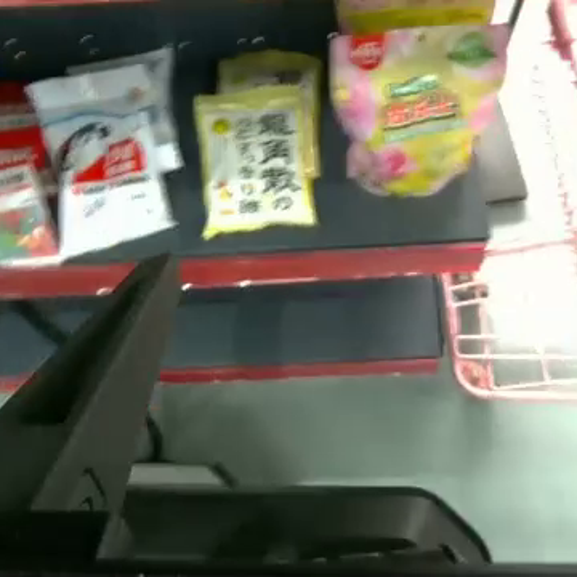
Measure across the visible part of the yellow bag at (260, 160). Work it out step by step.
True size ≈ 12.2 cm
Edge pixels: (202, 166), (302, 156)
Size in the image = √((302 − 202)² + (166 − 156)²) = 100 px
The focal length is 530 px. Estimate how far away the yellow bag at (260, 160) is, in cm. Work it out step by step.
Depth = focal length × true size / size in the image = 530 × 12.2 / 100 = 64.7 cm
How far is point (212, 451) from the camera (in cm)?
103.0
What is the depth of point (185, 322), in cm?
102.4
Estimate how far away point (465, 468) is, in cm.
101.3
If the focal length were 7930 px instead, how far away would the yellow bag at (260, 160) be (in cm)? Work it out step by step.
Depth = focal length × true size / size in the image = 7930 × 12.2 / 100 = 967.5 cm
